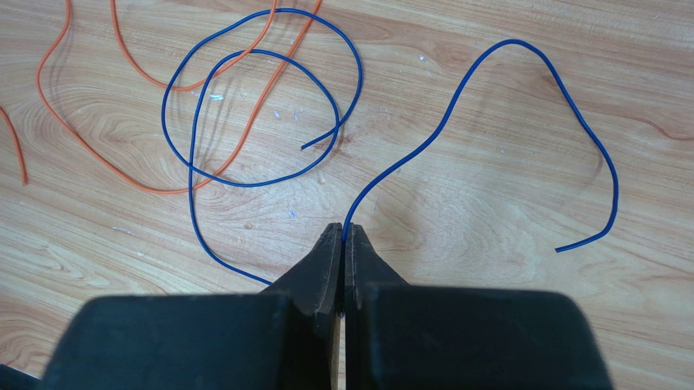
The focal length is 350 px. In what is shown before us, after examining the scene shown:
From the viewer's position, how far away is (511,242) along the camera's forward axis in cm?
17.8

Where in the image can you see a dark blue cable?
(506,41)

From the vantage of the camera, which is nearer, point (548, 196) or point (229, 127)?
point (548, 196)

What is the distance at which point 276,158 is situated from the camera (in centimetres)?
19.6

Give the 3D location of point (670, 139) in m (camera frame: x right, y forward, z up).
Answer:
(0.154, 0.163, 0.026)

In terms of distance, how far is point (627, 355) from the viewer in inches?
6.75

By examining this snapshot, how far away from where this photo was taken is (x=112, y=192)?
215mm

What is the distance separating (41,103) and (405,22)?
23.0 cm

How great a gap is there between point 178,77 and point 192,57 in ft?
0.047

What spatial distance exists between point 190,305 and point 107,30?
0.797ft

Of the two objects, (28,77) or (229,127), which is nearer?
(229,127)

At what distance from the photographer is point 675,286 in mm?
166

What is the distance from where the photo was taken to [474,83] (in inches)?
6.92

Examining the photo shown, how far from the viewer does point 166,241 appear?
21.1cm

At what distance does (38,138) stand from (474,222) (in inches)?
10.70

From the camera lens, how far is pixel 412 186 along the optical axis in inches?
7.25

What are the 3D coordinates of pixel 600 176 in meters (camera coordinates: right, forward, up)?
(0.126, 0.169, 0.008)
